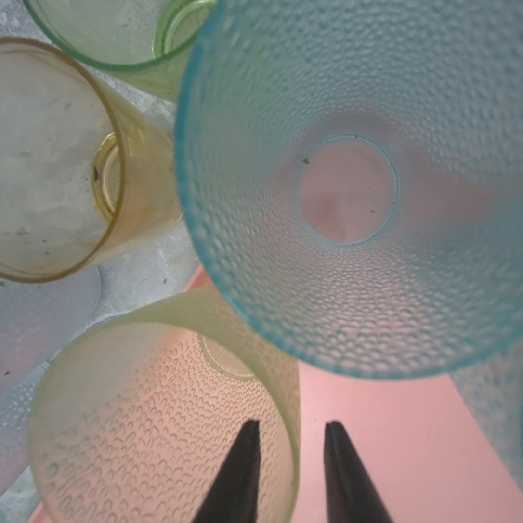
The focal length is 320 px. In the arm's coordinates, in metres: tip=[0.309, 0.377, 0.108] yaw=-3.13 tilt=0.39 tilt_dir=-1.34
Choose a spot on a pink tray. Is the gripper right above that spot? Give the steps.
Pink tray: at (450, 492)
Going straight down, the gripper lands at: (288, 439)
Gap right in the image ≈ 0.084 m
Gap up in the image ≈ -0.085 m
Image right, in the arm's axes = (cos(yaw), sin(yaw)) = (cos(-3.13), sin(-3.13)) = (-1.000, -0.012)
Image up, in the arm's axes = (-sin(yaw), cos(yaw)) = (0.012, -1.000)
Move = gap right × image right + gap up × image up = 0.084 × (-1.000, -0.012) + (-0.085) × (0.012, -1.000) = (-0.085, 0.084) m
New position = tip + move = (0.309, 0.377) + (-0.085, 0.084) = (0.224, 0.461) m
Length of the move = √((-0.085)² + 0.084²) = 0.120 m
Lined up (within 0.02 m)? 0.120 ≥ 0.02, so no
